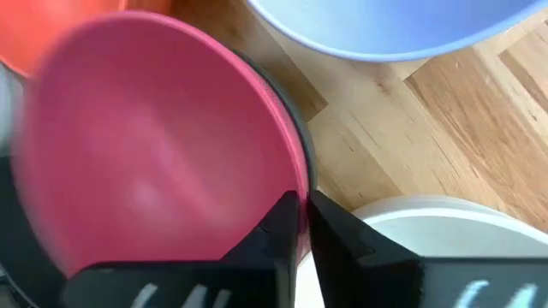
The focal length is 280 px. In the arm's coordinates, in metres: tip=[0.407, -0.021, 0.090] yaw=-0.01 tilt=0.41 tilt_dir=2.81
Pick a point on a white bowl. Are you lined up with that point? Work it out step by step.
White bowl: pixel (428, 231)
Where the gripper would land: (345, 153)
Error right in the image ≈ 0.054 m
Error up in the image ≈ -0.038 m
Image right, in the arm's axes = (cos(yaw), sin(yaw)) = (cos(-0.01), sin(-0.01)) = (1.000, -0.010)
Image up, in the arm's axes = (-sin(yaw), cos(yaw)) = (0.010, 1.000)
Move = error right × image right + error up × image up = 0.054 × (1.000, -0.010) + (-0.038) × (0.010, 1.000) = (0.054, -0.039) m
Target = tip + move = (0.407, -0.021) + (0.054, -0.039) = (0.461, -0.060) m
Distance to move = √(0.054² + (-0.039)²) = 0.067 m
Lined up (within 0.02 m)? 0.067 ≥ 0.02, so no
